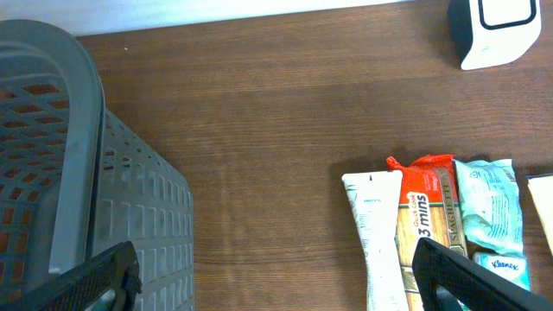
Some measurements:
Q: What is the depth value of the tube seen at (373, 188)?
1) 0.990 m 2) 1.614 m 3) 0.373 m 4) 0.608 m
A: 3) 0.373 m
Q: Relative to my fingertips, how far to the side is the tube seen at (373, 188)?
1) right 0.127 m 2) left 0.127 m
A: 1) right 0.127 m
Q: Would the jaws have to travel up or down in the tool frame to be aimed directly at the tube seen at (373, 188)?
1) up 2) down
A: 2) down
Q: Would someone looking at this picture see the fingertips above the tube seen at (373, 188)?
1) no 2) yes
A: 1) no
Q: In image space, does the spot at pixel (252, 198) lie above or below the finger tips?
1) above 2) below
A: 1) above
